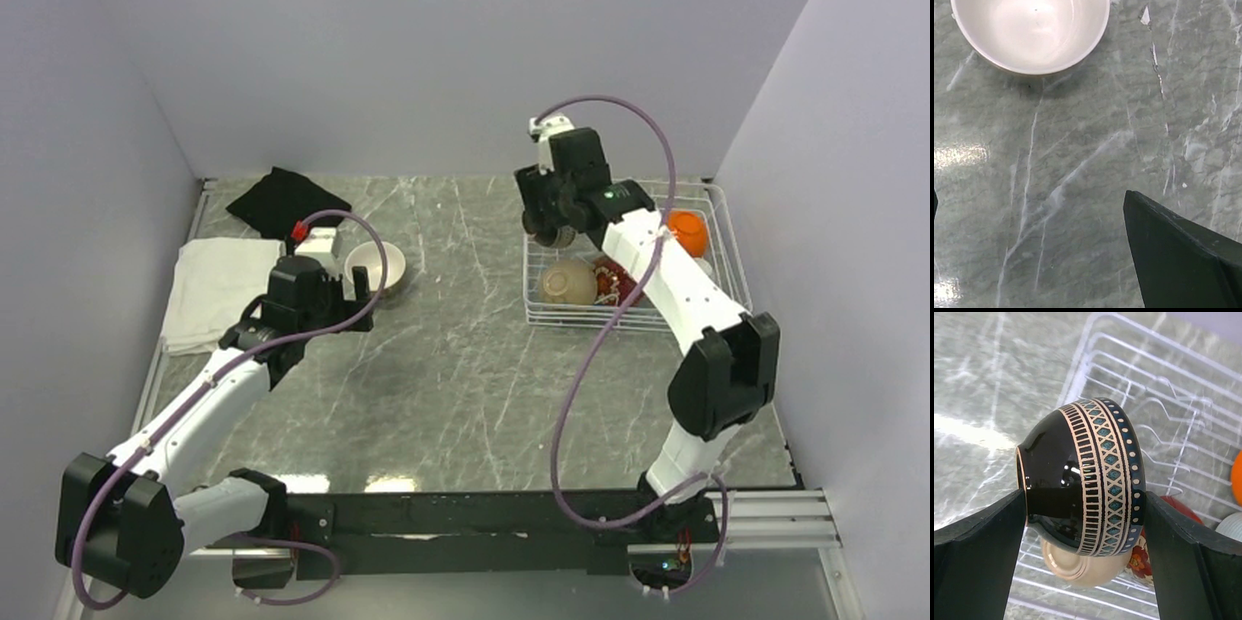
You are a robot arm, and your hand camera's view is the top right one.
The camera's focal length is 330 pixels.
Prompt: Is the upright white bowl at column 1031, row 7 less than 20 centimeters from the camera?
Response: nope

Prompt: Quick sanity check: the point at column 1081, row 12 more than 35 centimeters out from the camera?
Response: nope

Prompt: How far from the camera would you say the point at column 1128, row 151 is? I need it in centimeters.
Response: 30.9 centimeters or so.

Prompt: Roughly how far is the point at column 942, row 6 from the upright white bowl at column 1031, row 7 in the actual scene? I need it in centimeters.
Response: About 7.7 centimeters, straight-line.

Prompt: hey which is further back, the point at column 1107, row 29 or the point at column 942, row 6
Response: the point at column 1107, row 29

Prompt: Find the real distance, not the image one, between the point at column 1081, row 12 and the point at column 1078, row 3. I need it in centimeters.
Response: ~0.8 centimeters

Prompt: Is the gap between the camera and the point at column 1078, row 3 smaller than 50 centimeters?
Response: yep

Prompt: How far is the point at column 1115, row 136 away from the point at column 1128, row 151? I need it in centimeters.
Response: About 1.8 centimeters, straight-line.

